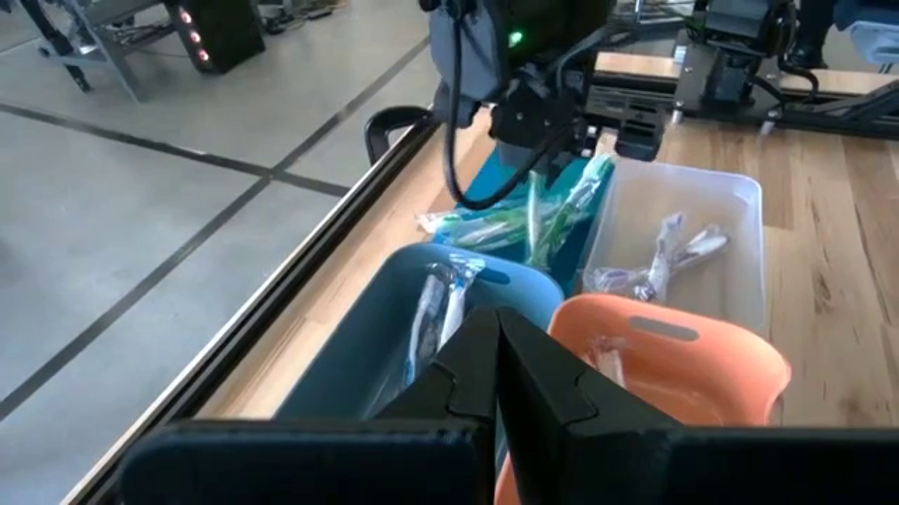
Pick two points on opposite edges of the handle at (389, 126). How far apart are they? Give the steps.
Physical size ≈ 8.5 cm
Endpoints: (366, 145), (414, 107)
Size in pixels = √((414 − 366)² + (145 − 107)²) = 61 px
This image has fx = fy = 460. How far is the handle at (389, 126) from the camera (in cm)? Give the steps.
Depth = focal length × physical size / size in pixels = 460 × 8.5 / 61 = 64.1 cm
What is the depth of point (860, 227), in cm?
44.7
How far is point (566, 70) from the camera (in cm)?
30.2
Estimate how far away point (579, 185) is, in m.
0.445
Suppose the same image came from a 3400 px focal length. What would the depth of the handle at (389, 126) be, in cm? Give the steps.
Depth = focal length × physical size / size in pixels = 3400 × 8.5 / 61 = 473.8 cm
